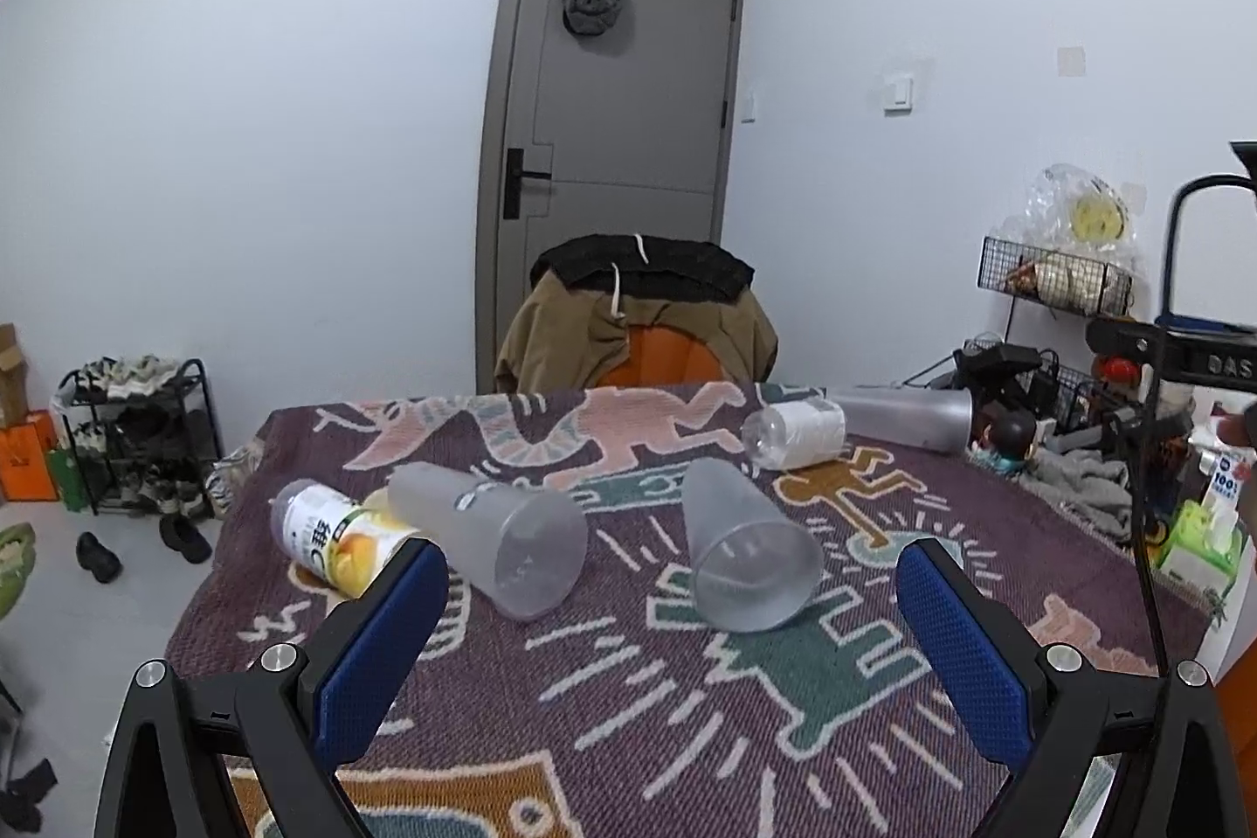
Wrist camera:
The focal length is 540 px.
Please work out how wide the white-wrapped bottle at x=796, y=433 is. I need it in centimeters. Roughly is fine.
The true width of the white-wrapped bottle at x=796, y=433 is 7 cm.

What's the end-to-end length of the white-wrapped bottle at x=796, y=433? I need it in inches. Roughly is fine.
In real life, the white-wrapped bottle at x=796, y=433 is about 4 in long.

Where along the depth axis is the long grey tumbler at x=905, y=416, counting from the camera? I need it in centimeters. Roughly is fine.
The distance from the camera to the long grey tumbler at x=905, y=416 is 61 cm.

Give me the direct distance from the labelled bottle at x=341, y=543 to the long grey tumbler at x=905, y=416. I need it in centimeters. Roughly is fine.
Straight-line distance, the labelled bottle at x=341, y=543 to the long grey tumbler at x=905, y=416: 59 cm.

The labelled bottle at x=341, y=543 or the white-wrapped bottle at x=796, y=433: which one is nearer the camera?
Comparing how far the labelled bottle at x=341, y=543 and the white-wrapped bottle at x=796, y=433 are from the camera, the nearer is the labelled bottle.

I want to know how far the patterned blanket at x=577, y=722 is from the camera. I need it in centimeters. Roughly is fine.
The patterned blanket at x=577, y=722 has a depth from the camera of 24 cm.

